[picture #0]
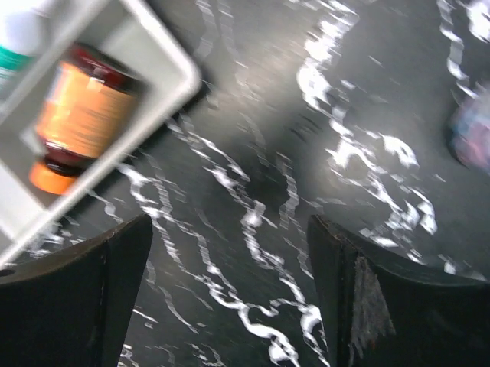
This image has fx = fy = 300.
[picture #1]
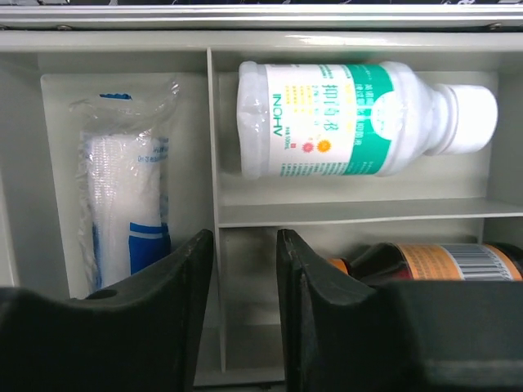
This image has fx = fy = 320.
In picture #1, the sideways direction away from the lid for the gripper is left.
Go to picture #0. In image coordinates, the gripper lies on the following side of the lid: right.
